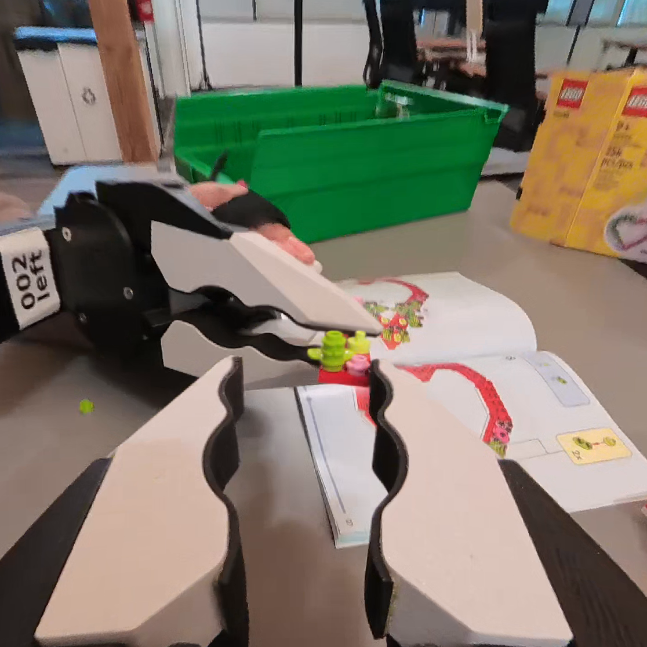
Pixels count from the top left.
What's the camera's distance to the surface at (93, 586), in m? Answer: roughly 0.062 m
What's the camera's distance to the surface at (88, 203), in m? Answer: roughly 0.208 m
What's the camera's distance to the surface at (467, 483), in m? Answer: roughly 0.084 m
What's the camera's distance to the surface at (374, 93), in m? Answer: roughly 0.672 m
